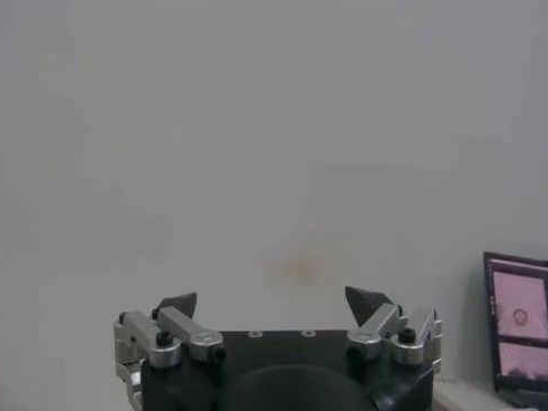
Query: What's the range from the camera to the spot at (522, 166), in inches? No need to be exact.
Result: I'd estimate 30 in.
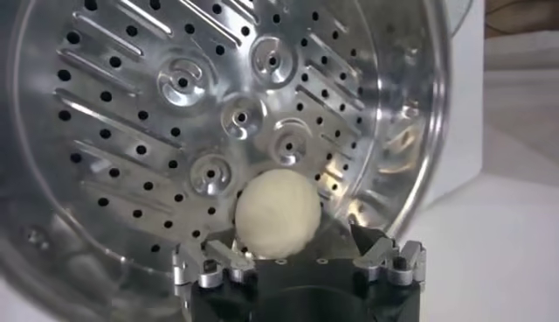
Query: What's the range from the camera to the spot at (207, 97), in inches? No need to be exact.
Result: I'd estimate 9 in.
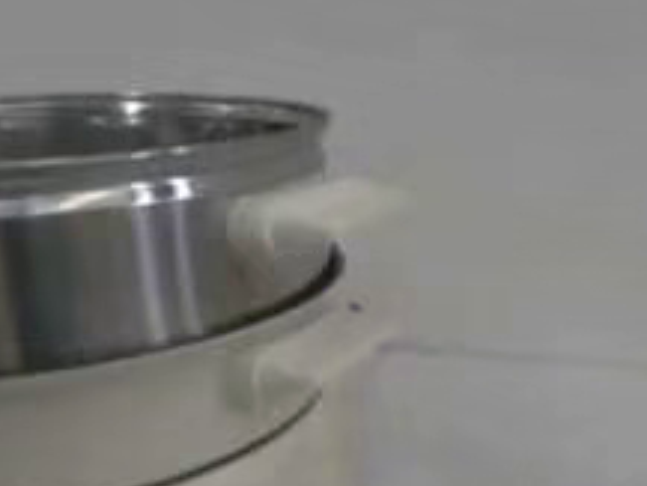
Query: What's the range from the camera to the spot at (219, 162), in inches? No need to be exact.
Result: I'd estimate 16 in.
